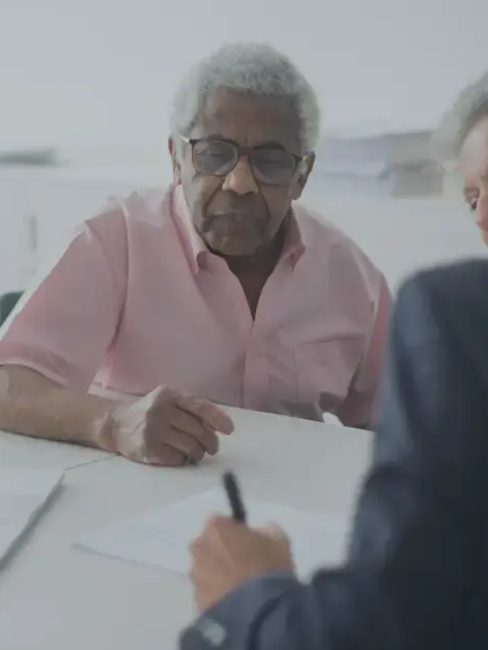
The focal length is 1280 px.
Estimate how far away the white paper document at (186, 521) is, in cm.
143.9
